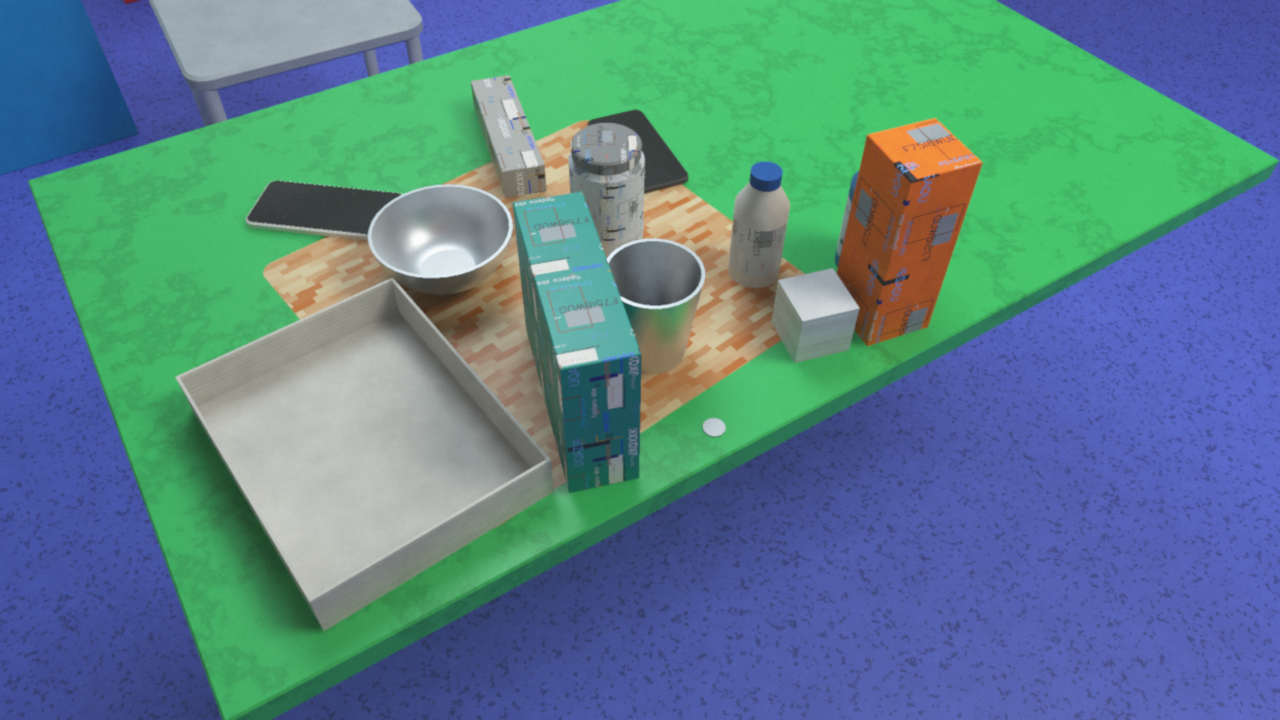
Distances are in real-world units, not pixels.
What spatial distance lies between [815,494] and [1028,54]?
0.773 m

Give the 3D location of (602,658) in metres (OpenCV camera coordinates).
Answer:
(-0.057, 0.451, 1.469)

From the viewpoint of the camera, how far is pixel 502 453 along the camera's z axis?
838 mm

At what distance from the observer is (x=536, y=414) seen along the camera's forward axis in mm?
871

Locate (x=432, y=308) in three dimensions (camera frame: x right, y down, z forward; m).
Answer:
(-0.205, -0.051, 0.959)

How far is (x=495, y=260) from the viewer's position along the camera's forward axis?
93.5 cm

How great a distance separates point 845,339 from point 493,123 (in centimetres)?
47.9

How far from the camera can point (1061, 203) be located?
108.2 cm

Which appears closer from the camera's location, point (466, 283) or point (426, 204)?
point (466, 283)

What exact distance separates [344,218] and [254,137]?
0.210 m

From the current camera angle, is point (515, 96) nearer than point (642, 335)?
No

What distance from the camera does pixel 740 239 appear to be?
37.34 inches

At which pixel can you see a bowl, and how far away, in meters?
(441, 238), 1.017 meters

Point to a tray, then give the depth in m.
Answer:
(365, 446), 0.841 m

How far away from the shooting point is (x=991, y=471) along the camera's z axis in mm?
1711

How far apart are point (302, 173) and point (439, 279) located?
304mm

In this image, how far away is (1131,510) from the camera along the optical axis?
1.660 metres

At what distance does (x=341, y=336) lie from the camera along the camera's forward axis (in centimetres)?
92.4

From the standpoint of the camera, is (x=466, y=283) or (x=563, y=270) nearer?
(x=563, y=270)
